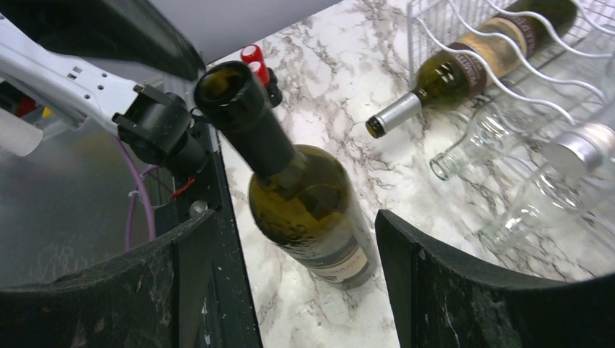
[request] Work out whether point x=328, y=300 or the bottle at x=304, y=196 is the more distant one. Return JSON.
[reply] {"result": "point x=328, y=300"}
[request] Is point x=404, y=256 nearer the camera than point x=145, y=230, or is it the reverse? Return JSON.
[reply] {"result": "point x=404, y=256"}
[request] How distant is the bottle at x=304, y=196 from point x=404, y=256 (inches)? Return JSON.
[reply] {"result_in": 3.5}
[request] Distance of point x=147, y=208 relative to point x=398, y=29 (inches)? Return JSON.
[reply] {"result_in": 19.8}
[request] dist point x=585, y=19 to point x=145, y=230 (inches)? Return JSON.
[reply] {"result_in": 26.5}
[request] How far into the scene is point x=398, y=29, counting from the camera (inches)? Return JSON.
[reply] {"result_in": 21.2}
[request] Depth to point x=585, y=19, please. [inches] Return JSON.
[reply] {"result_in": 15.7}
